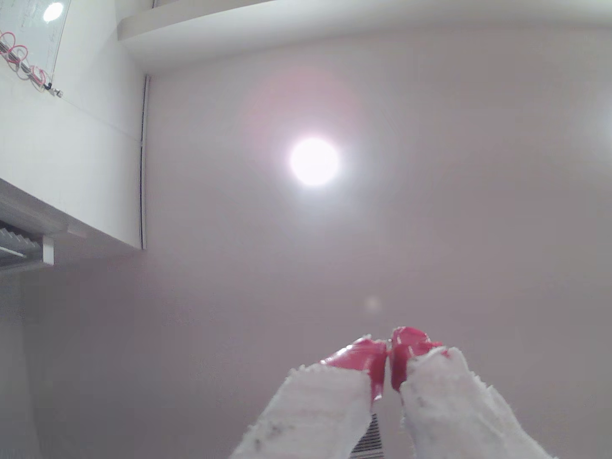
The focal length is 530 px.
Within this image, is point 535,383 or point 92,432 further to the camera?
point 92,432

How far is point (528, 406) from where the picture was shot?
2.216 ft

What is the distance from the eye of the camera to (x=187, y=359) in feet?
2.662

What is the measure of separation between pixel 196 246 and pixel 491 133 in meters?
0.501

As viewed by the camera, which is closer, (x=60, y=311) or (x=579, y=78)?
(x=579, y=78)

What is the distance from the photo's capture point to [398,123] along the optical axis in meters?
0.796

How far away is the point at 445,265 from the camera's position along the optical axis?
2.436 ft

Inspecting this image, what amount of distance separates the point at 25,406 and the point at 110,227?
0.499 meters

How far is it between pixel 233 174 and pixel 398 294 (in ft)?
1.073

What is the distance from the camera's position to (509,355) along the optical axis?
2.287ft

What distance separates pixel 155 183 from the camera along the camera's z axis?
87.8 cm

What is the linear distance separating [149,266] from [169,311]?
8.7 cm

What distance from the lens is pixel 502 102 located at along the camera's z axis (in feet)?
2.503

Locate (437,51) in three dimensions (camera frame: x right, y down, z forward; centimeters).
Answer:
(21.3, -29.8, 80.3)

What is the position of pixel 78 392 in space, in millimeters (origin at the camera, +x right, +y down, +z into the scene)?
(-434, 301, 848)

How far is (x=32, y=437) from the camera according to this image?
0.854 meters

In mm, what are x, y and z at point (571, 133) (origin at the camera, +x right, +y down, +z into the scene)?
(416, -155, 727)

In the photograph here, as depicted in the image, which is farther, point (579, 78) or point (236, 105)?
point (236, 105)

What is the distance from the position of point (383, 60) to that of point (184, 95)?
14.06 inches

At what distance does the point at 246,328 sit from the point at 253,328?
1.2cm

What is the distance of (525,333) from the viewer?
2.286ft
